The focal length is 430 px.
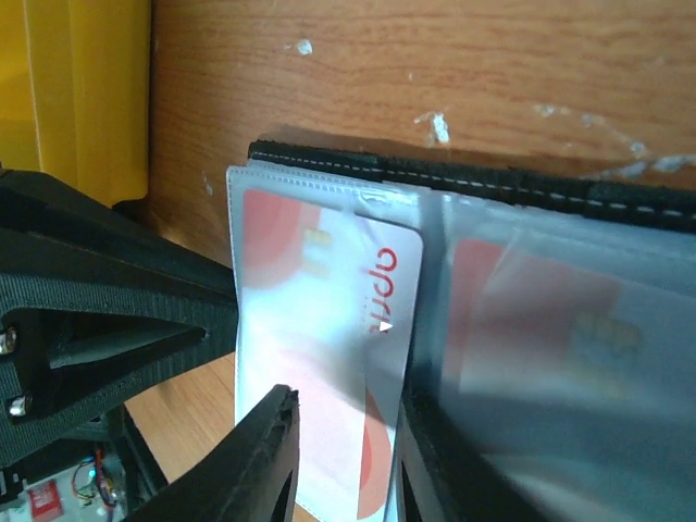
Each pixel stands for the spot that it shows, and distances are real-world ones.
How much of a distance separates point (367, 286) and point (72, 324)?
10.8 centimetres

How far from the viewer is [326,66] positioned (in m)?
0.105

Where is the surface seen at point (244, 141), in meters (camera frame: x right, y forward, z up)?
(-0.034, 0.139, 0.038)

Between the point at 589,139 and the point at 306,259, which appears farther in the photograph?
the point at 306,259

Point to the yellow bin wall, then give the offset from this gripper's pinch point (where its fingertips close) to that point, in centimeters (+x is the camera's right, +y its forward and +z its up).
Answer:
[88, 88], offset (-9.8, 6.2, 9.6)

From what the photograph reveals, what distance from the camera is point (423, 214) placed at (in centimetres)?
7.7

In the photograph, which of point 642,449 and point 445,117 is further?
point 445,117

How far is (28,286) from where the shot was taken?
9.7 centimetres

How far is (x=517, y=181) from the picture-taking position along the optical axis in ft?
0.231

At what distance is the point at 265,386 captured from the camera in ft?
0.413

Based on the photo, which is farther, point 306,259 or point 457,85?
point 306,259

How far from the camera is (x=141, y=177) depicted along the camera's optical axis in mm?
201

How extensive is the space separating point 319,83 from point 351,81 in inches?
0.48

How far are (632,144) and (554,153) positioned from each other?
0.037 ft

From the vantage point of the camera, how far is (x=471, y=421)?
0.077 m

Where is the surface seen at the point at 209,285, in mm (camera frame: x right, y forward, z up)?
(-43, 132, -8)

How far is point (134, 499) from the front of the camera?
0.351 metres
